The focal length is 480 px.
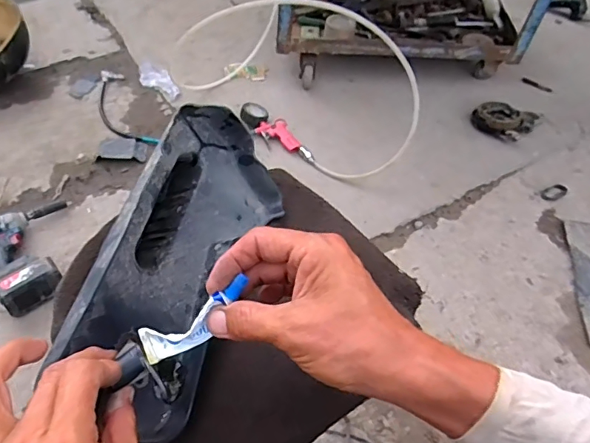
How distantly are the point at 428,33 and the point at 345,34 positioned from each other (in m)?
0.225

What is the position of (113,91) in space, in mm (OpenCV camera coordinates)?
(-511, -366, 1306)

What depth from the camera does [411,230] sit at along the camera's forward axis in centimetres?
105.5

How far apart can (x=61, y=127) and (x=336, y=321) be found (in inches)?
45.98

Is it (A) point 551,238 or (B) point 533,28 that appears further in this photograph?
(B) point 533,28

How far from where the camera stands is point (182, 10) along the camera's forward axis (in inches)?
61.18

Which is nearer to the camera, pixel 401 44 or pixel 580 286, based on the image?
pixel 580 286

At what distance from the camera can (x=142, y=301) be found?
391 millimetres

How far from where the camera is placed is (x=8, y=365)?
0.868 ft

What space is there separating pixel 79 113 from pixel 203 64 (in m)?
0.389

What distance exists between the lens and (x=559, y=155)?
117.9cm

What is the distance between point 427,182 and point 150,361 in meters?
0.909

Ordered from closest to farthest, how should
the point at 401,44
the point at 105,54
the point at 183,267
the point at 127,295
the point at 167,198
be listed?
the point at 127,295 < the point at 183,267 < the point at 167,198 < the point at 401,44 < the point at 105,54

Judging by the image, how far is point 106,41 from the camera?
4.716 ft

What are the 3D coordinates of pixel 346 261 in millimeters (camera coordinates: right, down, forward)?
(30, 24, 290)

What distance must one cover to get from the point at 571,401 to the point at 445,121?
105.3 centimetres

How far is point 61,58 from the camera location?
1.383m

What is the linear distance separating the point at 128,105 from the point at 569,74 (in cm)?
124.3

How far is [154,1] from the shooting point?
5.248 ft

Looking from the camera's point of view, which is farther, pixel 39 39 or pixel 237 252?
pixel 39 39

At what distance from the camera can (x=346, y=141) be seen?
1.217 metres

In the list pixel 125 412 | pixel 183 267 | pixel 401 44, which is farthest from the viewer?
pixel 401 44

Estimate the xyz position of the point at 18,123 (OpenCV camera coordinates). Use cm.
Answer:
(-73.1, -26.0, 121.0)
